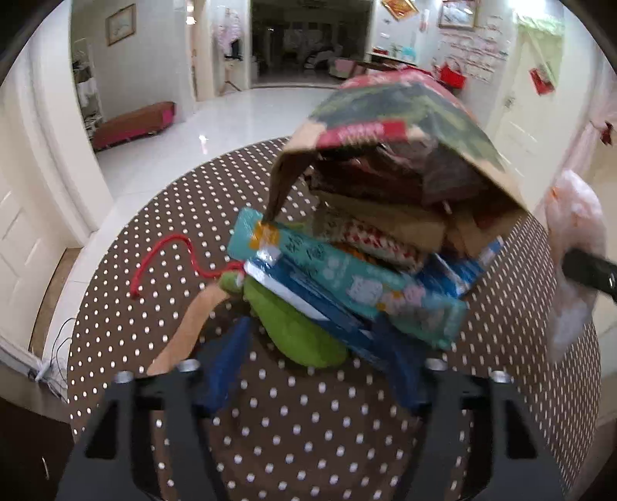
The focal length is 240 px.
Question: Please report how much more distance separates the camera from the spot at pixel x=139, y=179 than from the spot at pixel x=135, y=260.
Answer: 1.41 m.

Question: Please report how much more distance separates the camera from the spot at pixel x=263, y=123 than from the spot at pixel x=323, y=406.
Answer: 2.14 m.

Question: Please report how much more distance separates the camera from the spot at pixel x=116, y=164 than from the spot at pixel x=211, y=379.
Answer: 1.75 m.

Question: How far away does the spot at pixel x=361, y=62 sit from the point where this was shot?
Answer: 2.22 m.

